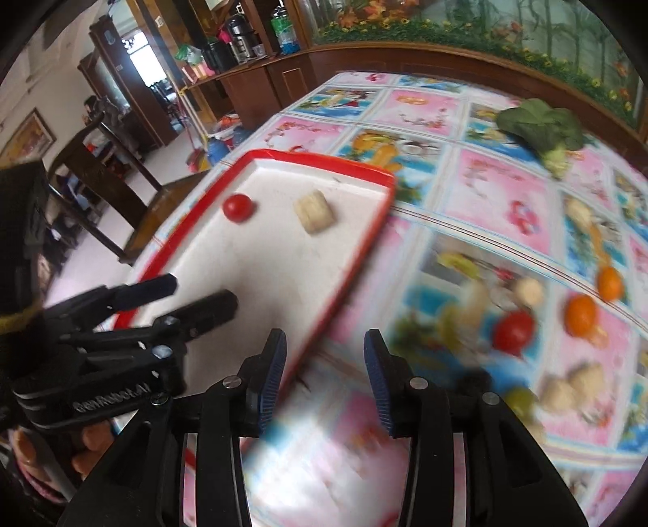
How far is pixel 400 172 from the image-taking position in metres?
0.24

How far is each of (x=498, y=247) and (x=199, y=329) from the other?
0.23 m

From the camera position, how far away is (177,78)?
1.21 meters

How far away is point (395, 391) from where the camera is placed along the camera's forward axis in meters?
0.07

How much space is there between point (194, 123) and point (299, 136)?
1878mm

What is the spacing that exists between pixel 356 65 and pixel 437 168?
43.59 inches

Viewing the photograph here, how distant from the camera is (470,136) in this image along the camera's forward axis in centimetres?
25.7

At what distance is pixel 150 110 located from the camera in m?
2.23

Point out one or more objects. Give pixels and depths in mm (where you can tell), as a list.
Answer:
- red tomato [238,207]: 238 mm
- leafy green vegetable [541,126]
- red-rimmed white tray [324,160]: 239 mm

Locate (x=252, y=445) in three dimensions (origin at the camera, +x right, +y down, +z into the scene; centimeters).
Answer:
(-5.2, 12.9, 14.5)

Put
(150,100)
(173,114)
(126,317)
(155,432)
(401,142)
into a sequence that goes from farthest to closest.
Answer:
1. (173,114)
2. (150,100)
3. (401,142)
4. (126,317)
5. (155,432)

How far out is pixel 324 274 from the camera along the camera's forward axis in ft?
0.66

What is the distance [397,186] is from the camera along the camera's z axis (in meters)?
0.23

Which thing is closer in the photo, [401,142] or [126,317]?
[126,317]

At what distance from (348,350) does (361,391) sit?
0.103 feet

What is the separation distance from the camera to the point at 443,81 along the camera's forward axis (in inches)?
12.70

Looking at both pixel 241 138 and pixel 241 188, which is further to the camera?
pixel 241 138

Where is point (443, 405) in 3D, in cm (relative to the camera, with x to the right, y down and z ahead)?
(3.8, 4.2, 6.3)
